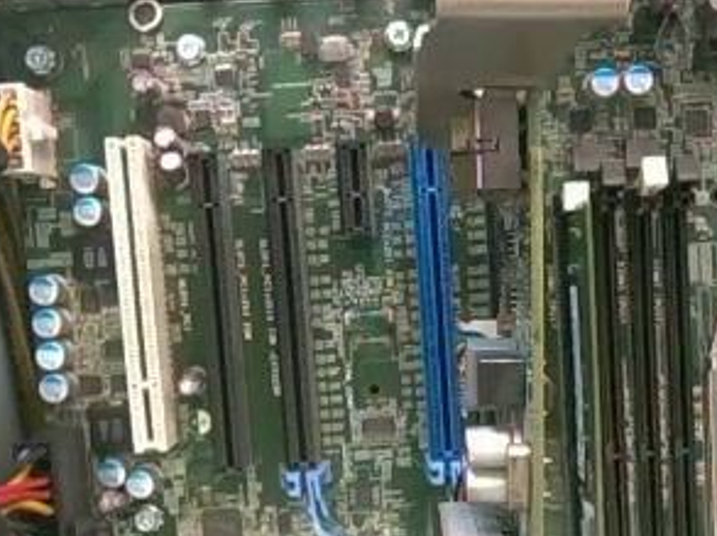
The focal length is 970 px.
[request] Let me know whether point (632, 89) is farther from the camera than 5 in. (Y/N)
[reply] Y
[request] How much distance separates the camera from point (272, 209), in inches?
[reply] The camera is 11 in from point (272, 209).
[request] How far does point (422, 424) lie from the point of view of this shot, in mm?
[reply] Maybe 276 mm.
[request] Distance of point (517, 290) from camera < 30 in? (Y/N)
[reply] Y
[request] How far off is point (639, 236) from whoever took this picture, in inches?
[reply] 11 in.
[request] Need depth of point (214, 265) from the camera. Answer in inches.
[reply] About 11 in from the camera.
